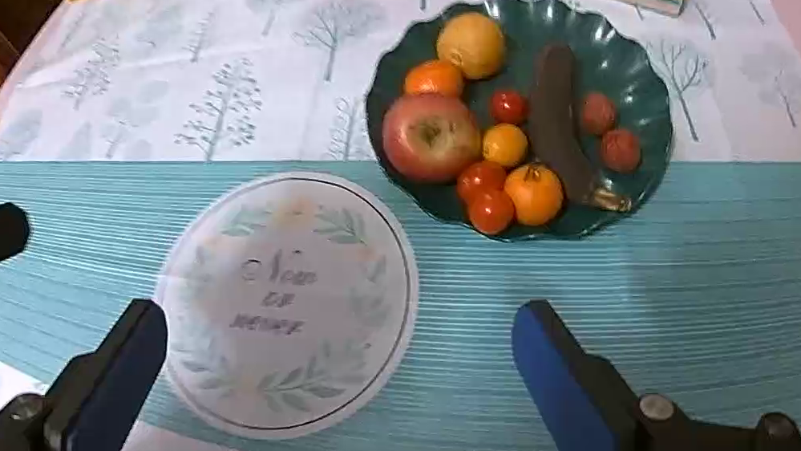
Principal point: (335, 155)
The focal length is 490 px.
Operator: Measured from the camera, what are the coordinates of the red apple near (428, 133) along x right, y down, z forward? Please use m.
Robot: (0.059, -0.023, 0.317)
